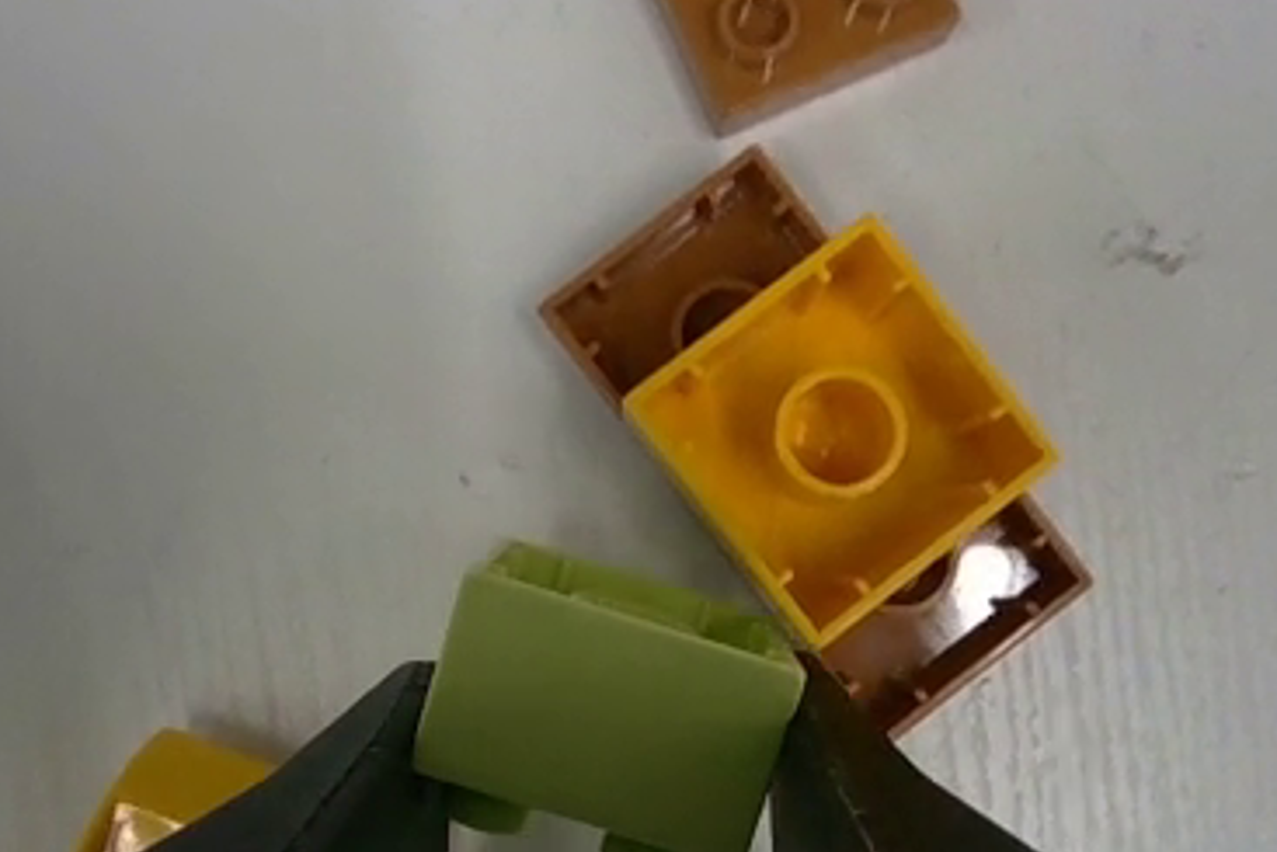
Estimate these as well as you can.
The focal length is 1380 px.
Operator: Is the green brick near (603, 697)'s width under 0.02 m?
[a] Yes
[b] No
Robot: [b] No
